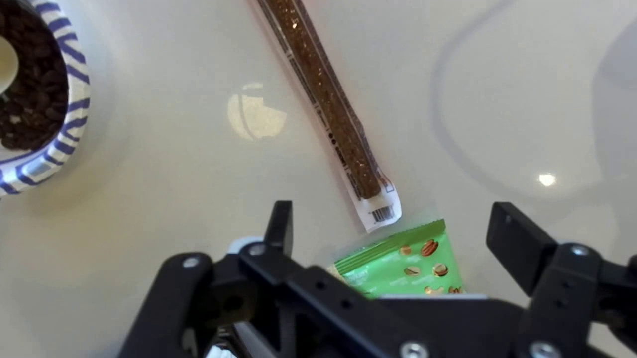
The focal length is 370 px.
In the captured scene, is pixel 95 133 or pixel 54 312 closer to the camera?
pixel 95 133

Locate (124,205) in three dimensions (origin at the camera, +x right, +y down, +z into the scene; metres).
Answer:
(-0.146, 0.018, 0.271)

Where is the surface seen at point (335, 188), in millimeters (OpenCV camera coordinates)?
(11, 6, 278)

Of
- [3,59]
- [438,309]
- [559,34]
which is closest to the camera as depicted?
[438,309]

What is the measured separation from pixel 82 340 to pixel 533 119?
392 mm

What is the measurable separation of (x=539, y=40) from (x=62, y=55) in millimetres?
324

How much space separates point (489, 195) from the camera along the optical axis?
286 millimetres

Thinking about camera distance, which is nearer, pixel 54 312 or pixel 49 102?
pixel 49 102

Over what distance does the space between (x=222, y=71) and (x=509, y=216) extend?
20.3 centimetres

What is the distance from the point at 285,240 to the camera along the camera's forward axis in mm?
132

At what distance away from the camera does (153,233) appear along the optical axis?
27.7cm

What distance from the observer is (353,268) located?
0.941 ft

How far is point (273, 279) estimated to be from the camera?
0.098 meters

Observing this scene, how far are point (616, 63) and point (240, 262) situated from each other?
310mm

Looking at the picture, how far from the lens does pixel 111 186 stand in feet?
0.879

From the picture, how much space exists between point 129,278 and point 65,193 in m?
0.079

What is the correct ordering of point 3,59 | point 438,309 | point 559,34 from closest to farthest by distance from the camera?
point 438,309 → point 3,59 → point 559,34

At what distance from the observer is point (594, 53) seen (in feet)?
0.876

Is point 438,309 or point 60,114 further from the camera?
point 60,114

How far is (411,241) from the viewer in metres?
0.284

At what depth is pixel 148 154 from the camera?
264mm

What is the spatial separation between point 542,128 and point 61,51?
0.326 m

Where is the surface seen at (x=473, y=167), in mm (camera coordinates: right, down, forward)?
(117, -10, 281)
